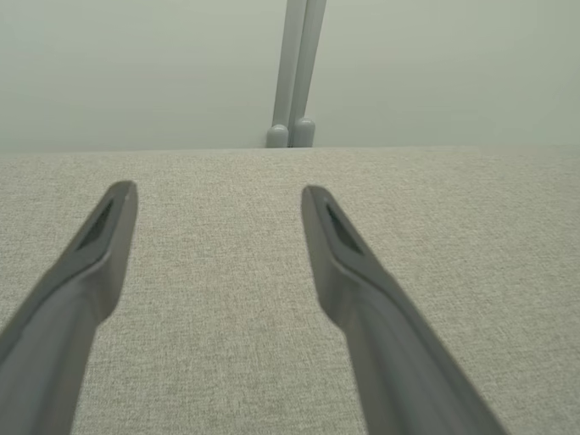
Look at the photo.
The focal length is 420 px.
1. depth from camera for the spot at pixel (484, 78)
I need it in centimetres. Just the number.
80.7
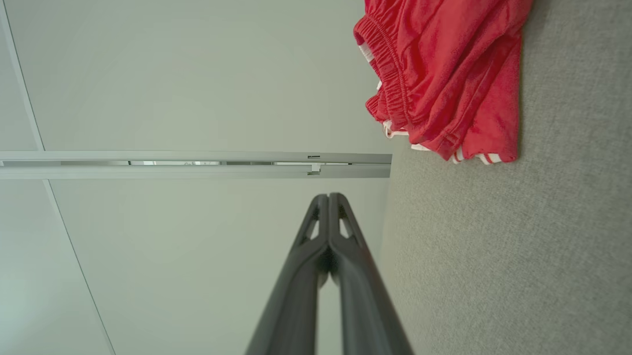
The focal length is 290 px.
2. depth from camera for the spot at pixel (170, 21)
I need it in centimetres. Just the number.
54.5
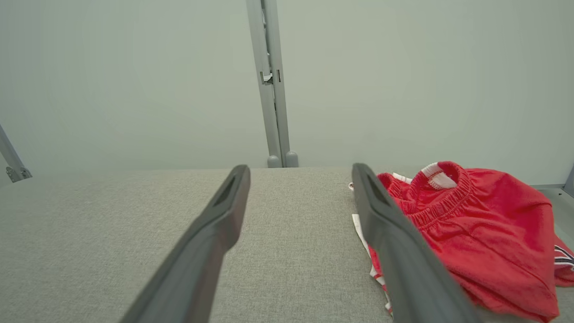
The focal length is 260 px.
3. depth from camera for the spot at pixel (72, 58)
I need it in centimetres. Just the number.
71.3
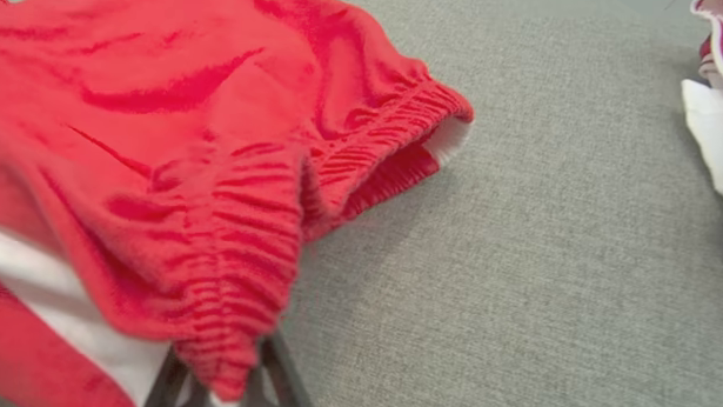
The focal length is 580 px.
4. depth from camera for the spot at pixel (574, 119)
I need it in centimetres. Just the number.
27.7
